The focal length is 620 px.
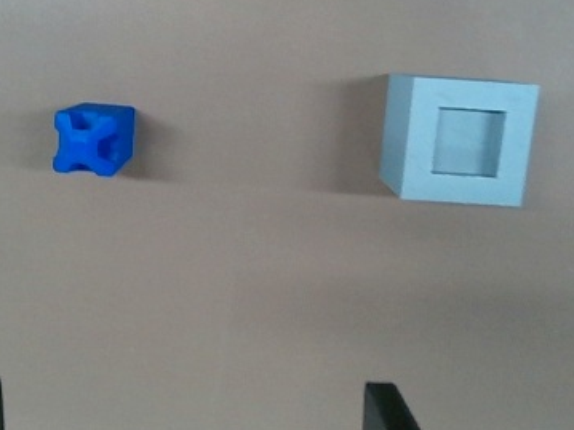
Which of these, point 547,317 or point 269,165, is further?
point 547,317

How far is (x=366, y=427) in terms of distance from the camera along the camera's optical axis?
143 millimetres

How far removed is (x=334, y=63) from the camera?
1.685 feet

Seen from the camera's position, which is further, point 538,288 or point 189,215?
point 538,288

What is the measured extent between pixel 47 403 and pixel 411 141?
40.8 cm

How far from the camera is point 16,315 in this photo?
548 millimetres

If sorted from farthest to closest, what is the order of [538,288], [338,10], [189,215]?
1. [538,288]
2. [189,215]
3. [338,10]

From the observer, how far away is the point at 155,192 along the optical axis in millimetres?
530

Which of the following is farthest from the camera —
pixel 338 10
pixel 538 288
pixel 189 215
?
pixel 538 288

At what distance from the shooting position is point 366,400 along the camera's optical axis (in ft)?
0.492

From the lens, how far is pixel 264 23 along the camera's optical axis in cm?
50.1

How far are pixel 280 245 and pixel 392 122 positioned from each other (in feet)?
0.475

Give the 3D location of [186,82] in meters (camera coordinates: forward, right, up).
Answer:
(0.508, -0.085, 0.112)

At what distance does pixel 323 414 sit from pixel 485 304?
181 mm

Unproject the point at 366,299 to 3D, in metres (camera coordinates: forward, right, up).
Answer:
(0.571, 0.071, -0.075)

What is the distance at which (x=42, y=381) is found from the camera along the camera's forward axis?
1.860 ft

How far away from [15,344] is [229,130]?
0.280 metres

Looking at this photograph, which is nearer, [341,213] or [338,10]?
[338,10]

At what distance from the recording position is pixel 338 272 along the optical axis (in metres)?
0.562

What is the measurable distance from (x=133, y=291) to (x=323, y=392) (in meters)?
0.200

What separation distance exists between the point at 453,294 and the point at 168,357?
265 millimetres

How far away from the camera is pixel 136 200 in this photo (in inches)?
20.87

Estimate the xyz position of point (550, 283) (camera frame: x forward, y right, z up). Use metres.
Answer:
(0.580, 0.236, -0.060)
